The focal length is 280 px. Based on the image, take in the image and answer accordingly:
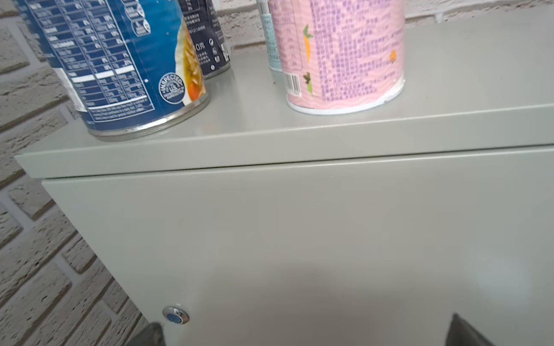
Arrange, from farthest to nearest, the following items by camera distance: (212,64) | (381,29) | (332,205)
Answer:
(212,64)
(332,205)
(381,29)

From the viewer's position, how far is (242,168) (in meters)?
0.18

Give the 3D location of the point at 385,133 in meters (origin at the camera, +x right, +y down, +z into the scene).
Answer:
(0.056, -0.019, 0.142)

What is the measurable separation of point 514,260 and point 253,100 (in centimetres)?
19.4

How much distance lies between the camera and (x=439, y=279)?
0.608ft

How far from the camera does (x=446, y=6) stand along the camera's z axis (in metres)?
0.37

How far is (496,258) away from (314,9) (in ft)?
0.57

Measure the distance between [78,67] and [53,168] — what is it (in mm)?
84

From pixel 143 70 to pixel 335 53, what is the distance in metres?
0.11

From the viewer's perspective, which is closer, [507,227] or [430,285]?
[507,227]

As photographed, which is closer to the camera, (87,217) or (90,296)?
(87,217)

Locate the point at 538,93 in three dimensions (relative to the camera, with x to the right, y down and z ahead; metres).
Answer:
(0.126, -0.036, 0.124)

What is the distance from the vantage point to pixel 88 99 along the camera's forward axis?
0.593 feet

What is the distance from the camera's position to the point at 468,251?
167 mm

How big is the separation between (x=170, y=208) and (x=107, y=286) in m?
0.32

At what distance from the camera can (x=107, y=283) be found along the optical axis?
17.82 inches

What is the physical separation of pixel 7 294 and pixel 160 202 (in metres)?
0.26

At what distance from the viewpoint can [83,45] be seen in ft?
0.54

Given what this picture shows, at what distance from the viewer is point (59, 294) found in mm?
389

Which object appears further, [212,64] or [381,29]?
[212,64]

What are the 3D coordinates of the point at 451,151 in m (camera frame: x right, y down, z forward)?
(0.091, -0.010, 0.139)

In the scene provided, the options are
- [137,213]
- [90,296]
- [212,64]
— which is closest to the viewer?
[137,213]

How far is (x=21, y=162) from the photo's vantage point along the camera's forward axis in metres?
0.22
